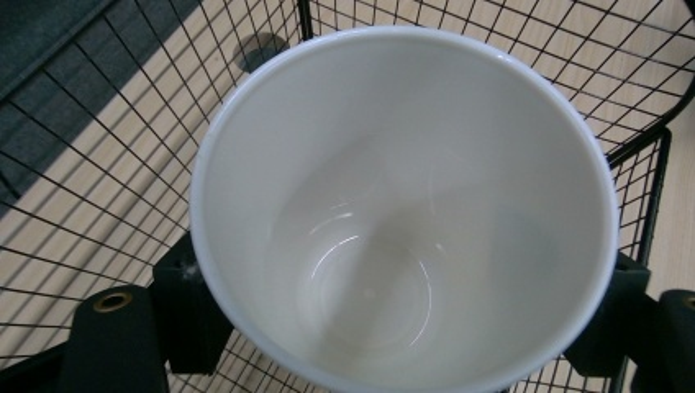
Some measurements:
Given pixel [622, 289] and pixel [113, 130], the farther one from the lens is pixel [113, 130].
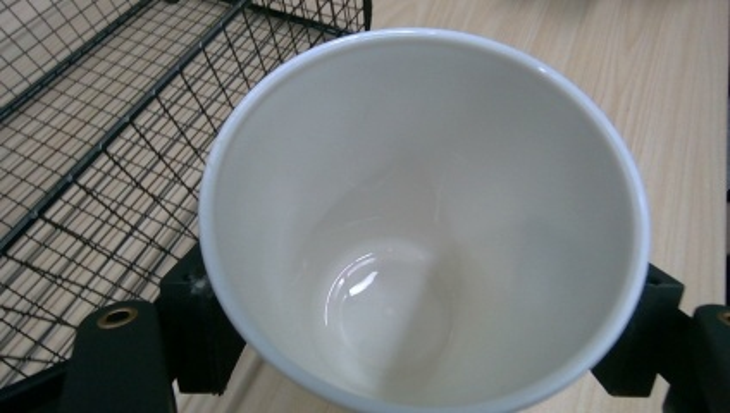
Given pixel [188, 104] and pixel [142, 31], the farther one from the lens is pixel [142, 31].
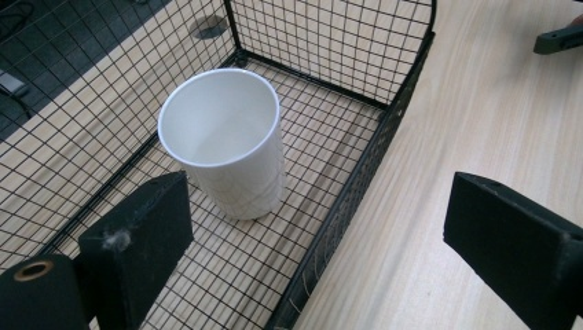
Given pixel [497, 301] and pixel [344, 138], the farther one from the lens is pixel [344, 138].
